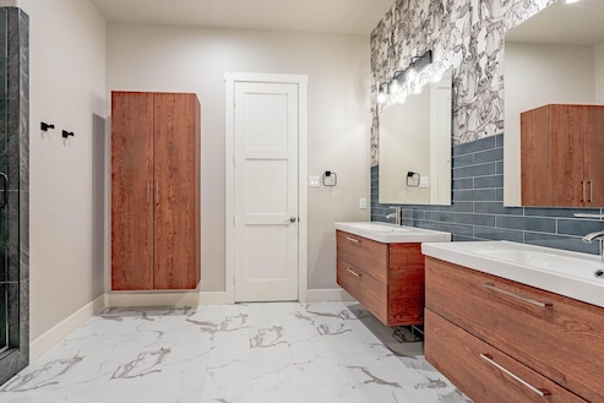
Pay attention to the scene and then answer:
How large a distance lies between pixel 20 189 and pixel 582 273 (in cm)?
280

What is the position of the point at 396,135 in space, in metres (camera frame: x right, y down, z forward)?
(0.81, -0.58, 3.03)

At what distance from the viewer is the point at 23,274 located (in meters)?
1.95

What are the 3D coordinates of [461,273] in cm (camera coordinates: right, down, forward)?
(68, 31, 154)

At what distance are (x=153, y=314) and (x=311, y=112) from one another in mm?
2492

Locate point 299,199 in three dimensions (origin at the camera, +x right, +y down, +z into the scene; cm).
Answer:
(-4, -3, 346)

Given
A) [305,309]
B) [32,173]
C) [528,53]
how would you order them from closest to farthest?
[528,53] → [32,173] → [305,309]

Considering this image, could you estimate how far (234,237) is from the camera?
132 inches

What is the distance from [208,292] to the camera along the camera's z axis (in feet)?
10.9

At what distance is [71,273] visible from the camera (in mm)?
2535

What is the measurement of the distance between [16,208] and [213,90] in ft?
6.60

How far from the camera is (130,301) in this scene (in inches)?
125

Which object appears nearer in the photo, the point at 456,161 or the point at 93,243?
the point at 456,161

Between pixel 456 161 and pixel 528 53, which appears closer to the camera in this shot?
pixel 528 53

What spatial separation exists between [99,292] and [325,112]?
284 cm

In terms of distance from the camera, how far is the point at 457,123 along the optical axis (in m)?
2.28

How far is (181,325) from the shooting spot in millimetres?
2773

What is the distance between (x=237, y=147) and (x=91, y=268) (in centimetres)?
175

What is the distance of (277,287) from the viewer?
344 cm

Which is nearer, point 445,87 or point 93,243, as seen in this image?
point 445,87

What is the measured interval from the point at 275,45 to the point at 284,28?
0.19 meters

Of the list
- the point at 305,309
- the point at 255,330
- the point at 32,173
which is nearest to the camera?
the point at 32,173

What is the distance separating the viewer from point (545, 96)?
5.40 feet
